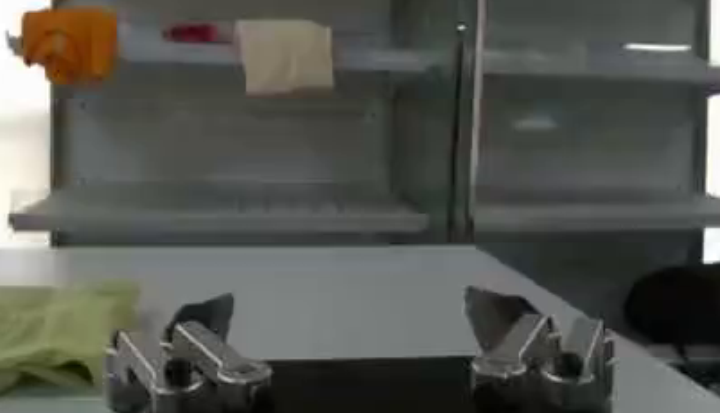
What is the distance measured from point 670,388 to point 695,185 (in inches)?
66.34

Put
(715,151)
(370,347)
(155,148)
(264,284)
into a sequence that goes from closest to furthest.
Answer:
(370,347)
(264,284)
(155,148)
(715,151)

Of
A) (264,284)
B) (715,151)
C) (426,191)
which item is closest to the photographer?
(264,284)

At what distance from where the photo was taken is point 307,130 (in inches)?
64.85

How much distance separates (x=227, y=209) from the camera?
52.85 inches

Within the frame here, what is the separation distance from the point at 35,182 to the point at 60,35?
0.736 m

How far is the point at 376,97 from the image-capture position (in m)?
1.661

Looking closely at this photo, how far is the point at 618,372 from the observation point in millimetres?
443

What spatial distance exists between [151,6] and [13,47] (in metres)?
0.446

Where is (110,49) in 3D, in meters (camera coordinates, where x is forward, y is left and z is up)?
(1.185, 0.512, 0.321)

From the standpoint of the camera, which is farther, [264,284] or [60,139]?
[60,139]

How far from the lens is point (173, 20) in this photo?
1.565 meters

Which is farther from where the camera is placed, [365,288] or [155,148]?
[155,148]

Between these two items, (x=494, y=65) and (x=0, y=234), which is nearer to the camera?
(x=494, y=65)

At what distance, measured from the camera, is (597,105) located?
1.746 m

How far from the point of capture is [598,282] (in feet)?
5.783

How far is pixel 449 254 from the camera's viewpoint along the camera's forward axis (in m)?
0.782

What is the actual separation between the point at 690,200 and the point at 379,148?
895mm

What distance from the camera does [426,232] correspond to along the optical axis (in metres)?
1.402

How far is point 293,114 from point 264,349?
4.030 ft

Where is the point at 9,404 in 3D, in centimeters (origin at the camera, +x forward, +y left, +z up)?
(36.2, 21.6, -12.2)

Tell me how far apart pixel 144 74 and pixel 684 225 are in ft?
4.713

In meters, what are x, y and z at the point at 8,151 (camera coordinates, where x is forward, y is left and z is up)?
(1.707, 1.042, 0.161)
